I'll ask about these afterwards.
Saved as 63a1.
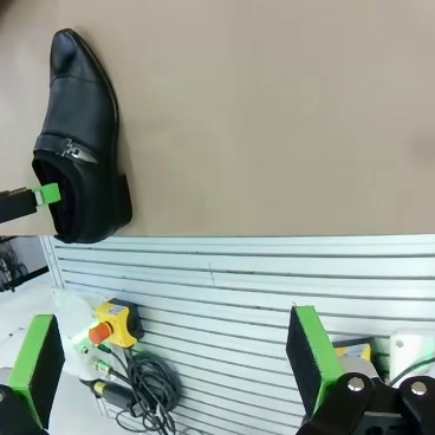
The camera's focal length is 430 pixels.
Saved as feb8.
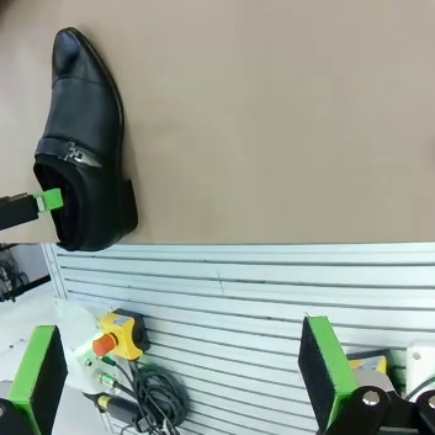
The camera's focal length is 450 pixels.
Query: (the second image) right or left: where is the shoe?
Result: Left.
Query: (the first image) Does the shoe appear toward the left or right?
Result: Left.
